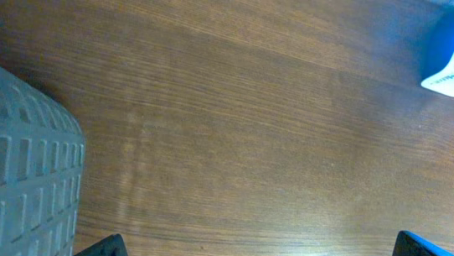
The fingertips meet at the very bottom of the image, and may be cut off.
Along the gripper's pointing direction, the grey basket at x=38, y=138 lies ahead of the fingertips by 10.2 cm.
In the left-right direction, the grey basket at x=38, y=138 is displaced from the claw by 15.6 cm left.
